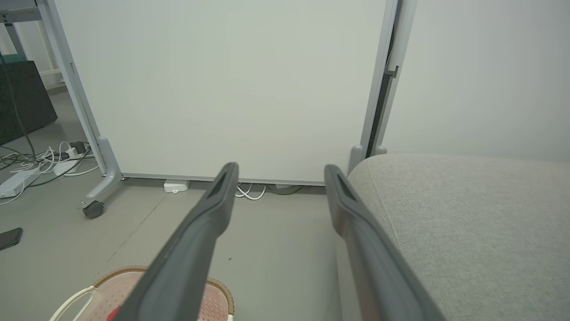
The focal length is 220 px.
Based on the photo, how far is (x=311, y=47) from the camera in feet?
1.987

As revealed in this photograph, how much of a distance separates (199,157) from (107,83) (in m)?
0.379

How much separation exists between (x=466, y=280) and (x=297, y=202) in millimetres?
649

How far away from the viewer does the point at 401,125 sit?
700 mm

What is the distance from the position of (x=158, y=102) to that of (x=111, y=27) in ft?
0.785

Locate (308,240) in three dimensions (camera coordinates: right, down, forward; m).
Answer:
(0.079, 0.260, 0.685)

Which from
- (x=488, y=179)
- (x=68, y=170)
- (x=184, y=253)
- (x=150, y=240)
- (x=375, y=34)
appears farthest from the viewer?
(x=68, y=170)

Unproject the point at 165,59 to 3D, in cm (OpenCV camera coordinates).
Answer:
(-35.5, -30.0, 64.5)

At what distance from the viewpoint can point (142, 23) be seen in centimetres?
59.9

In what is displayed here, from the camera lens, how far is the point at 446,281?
8.51 inches

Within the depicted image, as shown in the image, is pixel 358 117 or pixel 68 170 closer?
pixel 358 117

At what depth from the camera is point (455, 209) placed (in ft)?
0.961

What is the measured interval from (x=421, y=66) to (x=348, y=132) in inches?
10.82

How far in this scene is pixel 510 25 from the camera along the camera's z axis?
0.527 m

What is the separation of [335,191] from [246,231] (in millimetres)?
688

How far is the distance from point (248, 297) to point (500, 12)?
3.192 ft

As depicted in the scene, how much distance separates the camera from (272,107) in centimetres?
69.9

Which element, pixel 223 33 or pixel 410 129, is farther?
pixel 410 129

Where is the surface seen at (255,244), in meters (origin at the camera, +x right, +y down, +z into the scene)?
(-0.088, 0.266, 0.674)

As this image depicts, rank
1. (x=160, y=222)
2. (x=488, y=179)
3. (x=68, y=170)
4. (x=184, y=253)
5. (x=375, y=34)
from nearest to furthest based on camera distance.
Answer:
1. (x=184, y=253)
2. (x=488, y=179)
3. (x=375, y=34)
4. (x=160, y=222)
5. (x=68, y=170)

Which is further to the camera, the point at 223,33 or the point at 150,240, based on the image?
the point at 150,240

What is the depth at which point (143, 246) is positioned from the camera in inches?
25.78

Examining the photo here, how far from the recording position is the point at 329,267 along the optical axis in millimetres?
606
